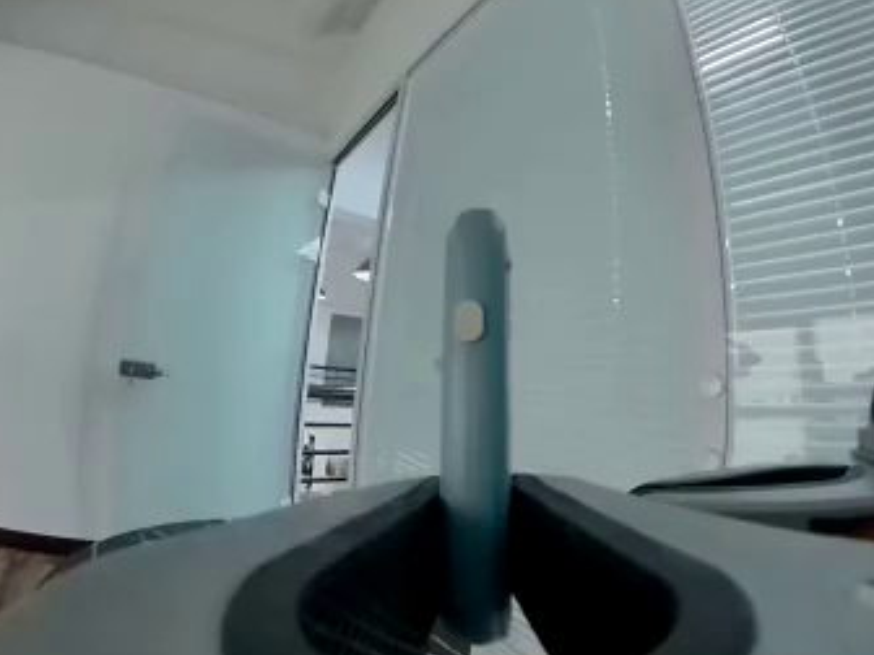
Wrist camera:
Width-wise, the teal utility knife at (474, 391) comes in at 1.7 cm.
